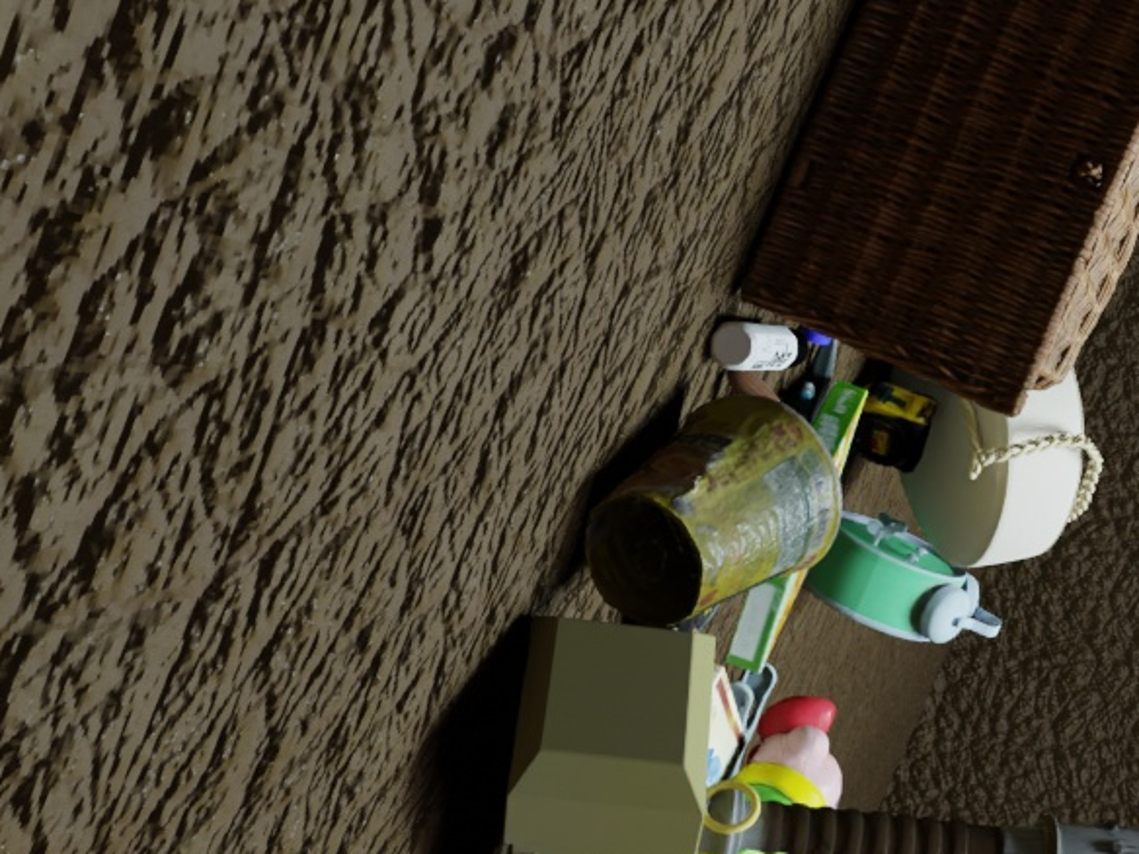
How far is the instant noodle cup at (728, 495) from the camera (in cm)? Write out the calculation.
Opposite edges: (586, 566), (832, 459)
True size parallel to the image plane: about 13.0 cm
Size in the image = sqrt((832 - 586)^2 + (566 - 459)^2) = 268 px
Focal length: about 1790 px
Distance = focal length * true size / size in the image = 1790 * 13.0 / 268 = 86.8 cm
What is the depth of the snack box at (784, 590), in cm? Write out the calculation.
Opposite edges: (856, 385), (749, 675)
True size parallel to the image plane: about 18.7 cm
Size in the image = sqrt((856 - 749)^2 + (675 - 385)^2) = 309 px
Distance = focal length * true size / size in the image = 1790 * 18.7 / 309 = 108.3 cm
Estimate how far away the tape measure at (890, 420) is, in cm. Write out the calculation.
Opposite edges: (903, 386), (882, 465)
True size parallel to the image plane: about 6.0 cm
Size in the image = sqrt((903 - 882)^2 + (465 - 386)^2) = 82 px
Distance = focal length * true size / size in the image = 1790 * 6.0 / 82 = 131.0 cm
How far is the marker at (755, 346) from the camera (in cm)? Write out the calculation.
Opposite edges: (708, 346), (801, 346)
True size parallel to the image plane: about 5.0 cm
Size in the image = 801 - 708 = 93 px
Distance = focal length * true size / size in the image = 1790 * 5.0 / 93 = 96.2 cm
